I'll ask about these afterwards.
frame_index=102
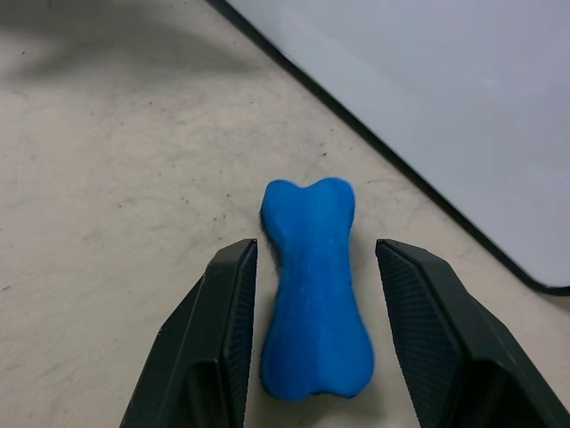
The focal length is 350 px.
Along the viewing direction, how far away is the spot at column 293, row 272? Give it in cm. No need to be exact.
11 cm
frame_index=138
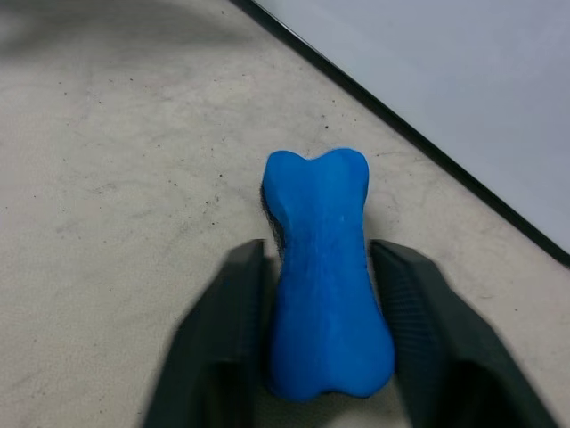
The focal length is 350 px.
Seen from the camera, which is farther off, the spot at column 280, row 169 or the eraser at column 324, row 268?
the spot at column 280, row 169
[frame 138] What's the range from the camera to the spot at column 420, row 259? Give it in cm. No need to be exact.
8 cm
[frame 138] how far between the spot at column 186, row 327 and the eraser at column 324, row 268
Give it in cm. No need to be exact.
3 cm
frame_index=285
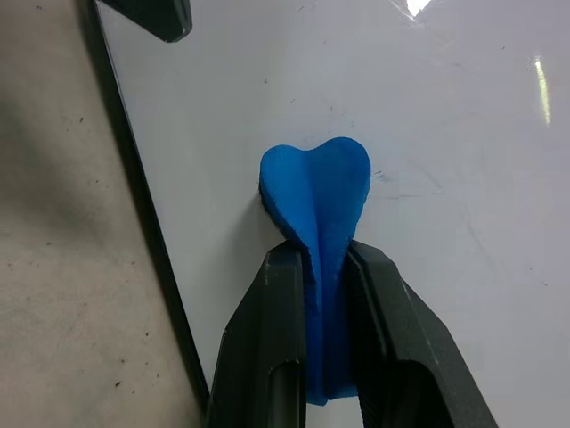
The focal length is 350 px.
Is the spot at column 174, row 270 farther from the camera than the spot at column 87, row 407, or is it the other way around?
the spot at column 174, row 270
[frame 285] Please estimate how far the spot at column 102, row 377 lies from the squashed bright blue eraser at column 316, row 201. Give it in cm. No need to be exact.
8 cm
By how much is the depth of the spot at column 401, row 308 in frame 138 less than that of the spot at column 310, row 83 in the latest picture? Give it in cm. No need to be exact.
5 cm
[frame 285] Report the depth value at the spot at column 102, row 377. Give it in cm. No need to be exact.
11 cm
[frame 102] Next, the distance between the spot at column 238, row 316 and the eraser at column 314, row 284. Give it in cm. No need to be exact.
4 cm
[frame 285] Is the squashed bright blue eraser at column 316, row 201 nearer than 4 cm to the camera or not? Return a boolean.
false
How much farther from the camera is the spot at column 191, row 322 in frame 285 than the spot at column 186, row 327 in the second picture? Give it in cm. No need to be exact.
6 cm
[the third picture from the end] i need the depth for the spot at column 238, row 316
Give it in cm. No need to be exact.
7 cm
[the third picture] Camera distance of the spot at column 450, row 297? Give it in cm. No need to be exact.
11 cm
